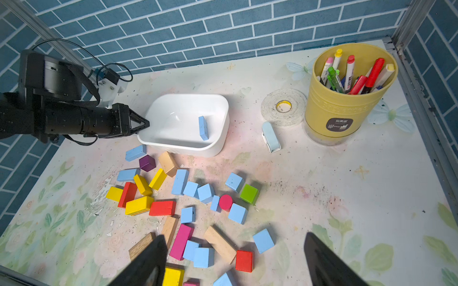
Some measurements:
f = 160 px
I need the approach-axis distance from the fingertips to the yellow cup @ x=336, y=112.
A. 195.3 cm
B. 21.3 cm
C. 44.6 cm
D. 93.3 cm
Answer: B
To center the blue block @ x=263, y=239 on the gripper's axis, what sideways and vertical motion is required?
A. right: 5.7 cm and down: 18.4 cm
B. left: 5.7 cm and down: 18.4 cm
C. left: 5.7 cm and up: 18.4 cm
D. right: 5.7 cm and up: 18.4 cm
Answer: A
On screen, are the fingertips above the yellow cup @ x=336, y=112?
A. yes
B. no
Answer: B
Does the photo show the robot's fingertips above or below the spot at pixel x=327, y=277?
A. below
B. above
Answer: B
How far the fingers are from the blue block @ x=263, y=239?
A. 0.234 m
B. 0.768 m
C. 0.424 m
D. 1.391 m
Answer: A
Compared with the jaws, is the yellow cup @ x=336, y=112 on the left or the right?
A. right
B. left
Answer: A
